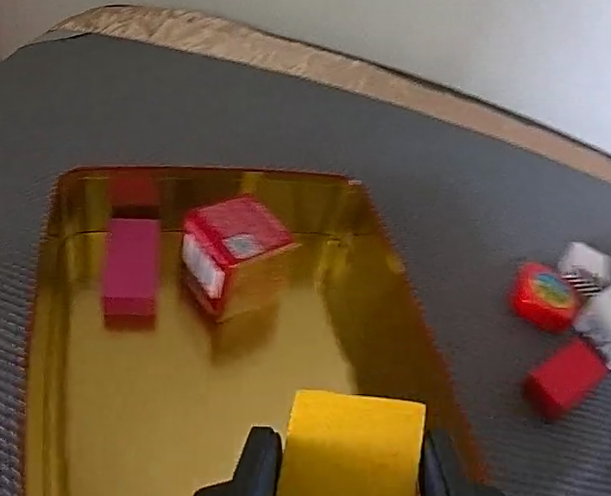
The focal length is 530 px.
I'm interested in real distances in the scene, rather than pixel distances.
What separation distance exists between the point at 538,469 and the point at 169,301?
22.6 cm

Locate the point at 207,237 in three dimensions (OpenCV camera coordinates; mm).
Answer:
(-50, -6, 267)

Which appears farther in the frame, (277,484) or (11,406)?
(11,406)

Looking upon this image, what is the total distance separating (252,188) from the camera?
310mm

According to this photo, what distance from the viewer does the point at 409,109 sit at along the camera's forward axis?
0.509 m

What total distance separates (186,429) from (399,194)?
9.69 inches

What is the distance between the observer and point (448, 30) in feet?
1.842

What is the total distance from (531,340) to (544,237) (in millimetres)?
119

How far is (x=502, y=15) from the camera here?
53.0 centimetres

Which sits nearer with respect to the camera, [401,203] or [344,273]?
[344,273]

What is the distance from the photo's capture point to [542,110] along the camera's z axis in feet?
1.925

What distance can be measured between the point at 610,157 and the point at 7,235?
0.656 metres

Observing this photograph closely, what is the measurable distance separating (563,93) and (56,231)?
557 mm

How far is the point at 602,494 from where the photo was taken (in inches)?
9.73

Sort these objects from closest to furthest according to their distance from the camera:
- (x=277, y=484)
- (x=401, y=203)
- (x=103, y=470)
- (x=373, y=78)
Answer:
(x=277, y=484) < (x=103, y=470) < (x=401, y=203) < (x=373, y=78)

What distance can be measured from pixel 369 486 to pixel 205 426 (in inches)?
6.23

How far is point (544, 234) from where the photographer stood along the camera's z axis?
1.341 ft

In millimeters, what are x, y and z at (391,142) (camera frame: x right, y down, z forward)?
(74, -93, 456)

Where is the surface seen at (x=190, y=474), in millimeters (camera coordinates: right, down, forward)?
(-54, 102, 224)

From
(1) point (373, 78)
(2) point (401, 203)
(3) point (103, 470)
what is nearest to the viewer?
(3) point (103, 470)

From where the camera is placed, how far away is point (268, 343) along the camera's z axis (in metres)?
0.283

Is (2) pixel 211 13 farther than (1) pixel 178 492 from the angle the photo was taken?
Yes

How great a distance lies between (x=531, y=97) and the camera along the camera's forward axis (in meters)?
0.581
